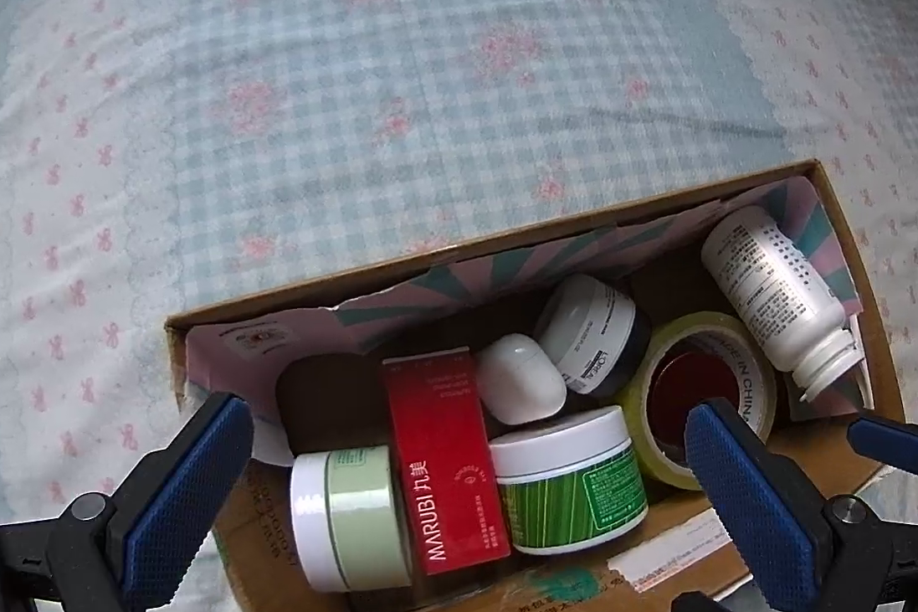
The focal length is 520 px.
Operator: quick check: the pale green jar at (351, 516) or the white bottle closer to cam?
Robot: The pale green jar, it seems.
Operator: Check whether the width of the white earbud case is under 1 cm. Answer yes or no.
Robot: no
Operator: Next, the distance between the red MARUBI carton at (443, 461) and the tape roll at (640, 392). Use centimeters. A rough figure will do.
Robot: I'd say 10 cm.
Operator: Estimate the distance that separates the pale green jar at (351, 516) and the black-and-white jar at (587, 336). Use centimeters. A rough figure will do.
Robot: About 13 cm apart.
